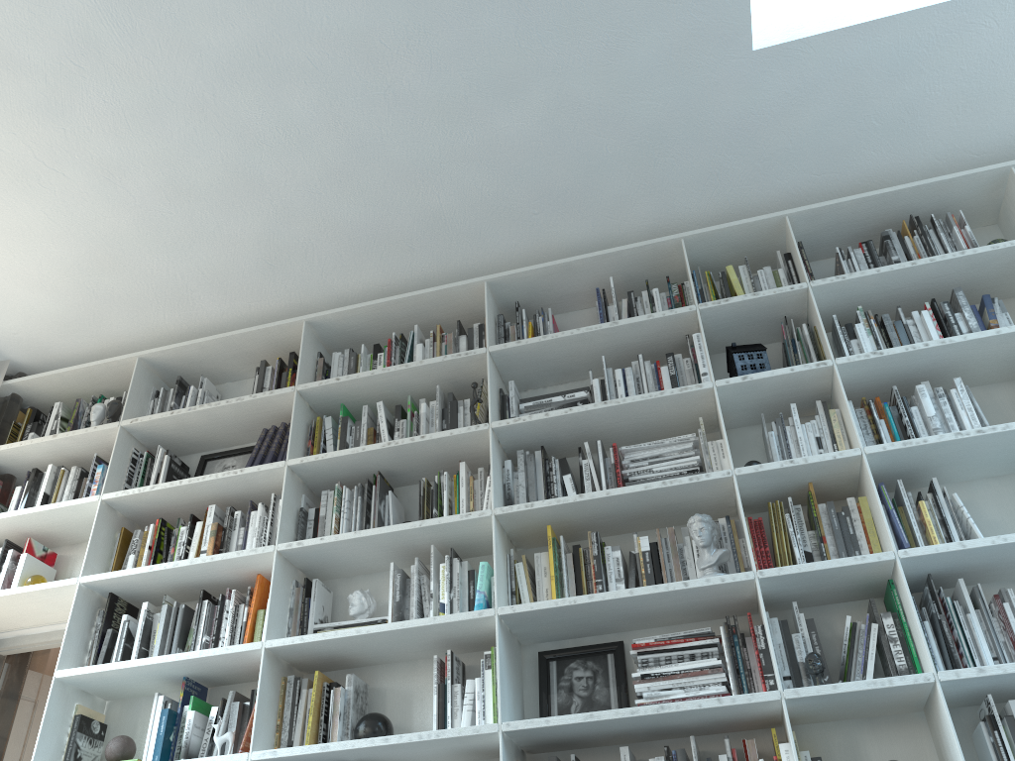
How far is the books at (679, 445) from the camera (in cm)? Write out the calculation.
Endpoints: (619, 451), (696, 441)
True size ~ 29.2 cm
Apparent size = sqrt((696 - 619)**2 + (451 - 441)**2) = 78 px
Focal length ~ 880 px
Distance = focal length * true size / apparent size = 880 * 29.2 / 78 = 329.4 cm
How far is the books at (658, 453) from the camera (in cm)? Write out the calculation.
Endpoints: (621, 457), (698, 448)
True size ~ 28.8 cm
Apparent size = sqrt((698 - 621)**2 + (457 - 448)**2) = 78 px
Distance = focal length * true size / apparent size = 880 * 28.8 / 78 = 324.9 cm
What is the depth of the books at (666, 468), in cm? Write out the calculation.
Endpoints: (622, 473), (700, 462)
True size ~ 29.2 cm
Apparent size = sqrt((700 - 622)**2 + (473 - 462)**2) = 79 px
Distance = focal length * true size / apparent size = 880 * 29.2 / 79 = 325.3 cm
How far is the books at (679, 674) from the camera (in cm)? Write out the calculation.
Endpoints: (634, 677), (724, 670)
True size ~ 28.7 cm
Apparent size = sqrt((724 - 634)**2 + (677 - 670)**2) = 90 px
Distance = focal length * true size / apparent size = 880 * 28.7 / 90 = 280.6 cm
